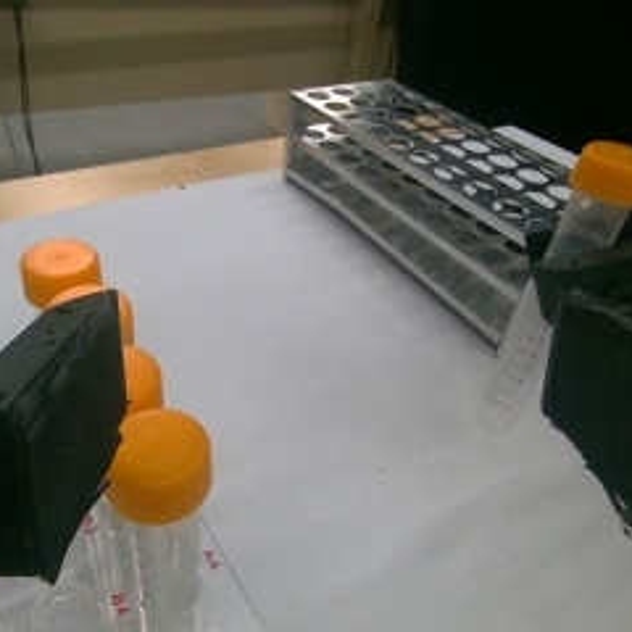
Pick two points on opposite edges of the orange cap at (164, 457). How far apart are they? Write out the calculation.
Physical span ≈ 2.1 cm
Opposite edges: (149, 522), (176, 412)
Apparent span = √((176 - 149)² + (522 - 412)²) = 113 px
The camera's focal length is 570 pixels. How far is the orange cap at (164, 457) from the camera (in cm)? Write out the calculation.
Depth = focal length · physical span / apparent span = 570 · 2.1 / 113 = 10.6 cm
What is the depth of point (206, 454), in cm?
11.1
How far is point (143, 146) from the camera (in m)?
2.196
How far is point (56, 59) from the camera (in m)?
1.399
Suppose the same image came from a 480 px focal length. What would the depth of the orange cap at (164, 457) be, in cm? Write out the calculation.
Depth = focal length · physical span / apparent span = 480 · 2.1 / 113 = 8.9 cm
